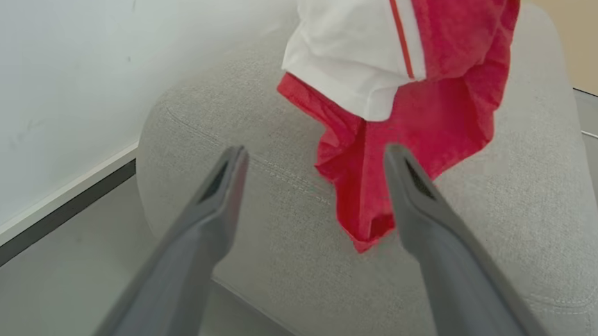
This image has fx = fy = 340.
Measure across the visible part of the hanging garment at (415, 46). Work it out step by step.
True span ≈ 15.6 cm
Endpoints: (300, 18), (508, 69)
Span in the image = √((508 - 300)² + (69 - 18)²) = 214 px
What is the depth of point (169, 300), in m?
0.063
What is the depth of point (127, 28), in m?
0.589
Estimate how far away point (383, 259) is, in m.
0.318
